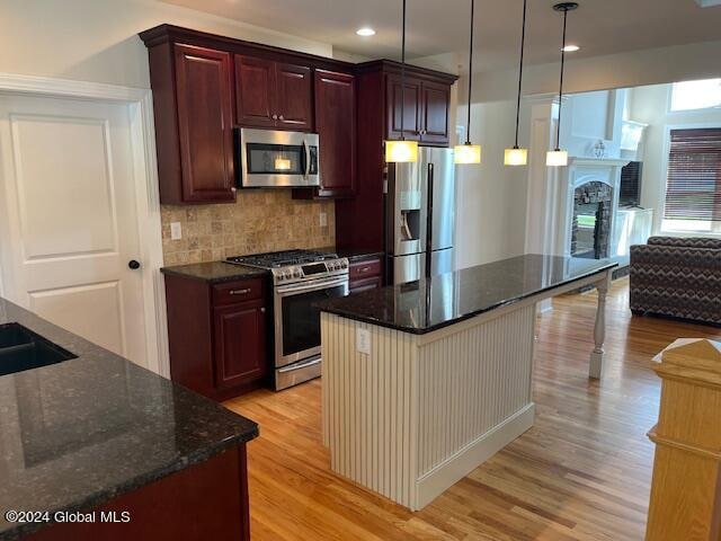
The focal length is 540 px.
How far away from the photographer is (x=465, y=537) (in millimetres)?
2268

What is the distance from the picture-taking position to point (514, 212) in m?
7.20

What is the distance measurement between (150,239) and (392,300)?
1899 millimetres

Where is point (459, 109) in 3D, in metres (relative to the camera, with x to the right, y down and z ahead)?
(1.13, -1.84, 6.16)

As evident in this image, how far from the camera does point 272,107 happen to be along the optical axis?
12.9 ft

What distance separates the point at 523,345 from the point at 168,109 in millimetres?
2671

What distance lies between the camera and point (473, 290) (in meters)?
2.89

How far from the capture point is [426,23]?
3.94 metres

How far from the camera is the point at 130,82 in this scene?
348cm

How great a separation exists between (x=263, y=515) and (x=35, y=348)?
119cm

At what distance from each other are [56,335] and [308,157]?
2486 millimetres

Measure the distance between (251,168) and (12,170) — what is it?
4.71 ft

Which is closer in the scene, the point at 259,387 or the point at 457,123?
the point at 259,387

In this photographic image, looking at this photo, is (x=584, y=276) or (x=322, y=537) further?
(x=584, y=276)

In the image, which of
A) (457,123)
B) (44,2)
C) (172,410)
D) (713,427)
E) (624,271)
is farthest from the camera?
(624,271)

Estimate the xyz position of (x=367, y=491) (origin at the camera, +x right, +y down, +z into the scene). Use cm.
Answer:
(4, 107, 259)

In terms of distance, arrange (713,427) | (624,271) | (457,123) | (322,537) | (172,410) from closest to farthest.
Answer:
(713,427) → (172,410) → (322,537) → (457,123) → (624,271)

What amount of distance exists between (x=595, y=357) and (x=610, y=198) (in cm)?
462

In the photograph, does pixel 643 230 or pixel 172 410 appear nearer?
pixel 172 410

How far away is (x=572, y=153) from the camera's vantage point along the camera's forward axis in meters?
6.93

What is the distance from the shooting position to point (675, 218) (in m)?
9.18

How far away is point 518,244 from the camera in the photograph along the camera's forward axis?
282 inches

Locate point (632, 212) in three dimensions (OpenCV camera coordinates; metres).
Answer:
(4.34, -0.93, 8.56)
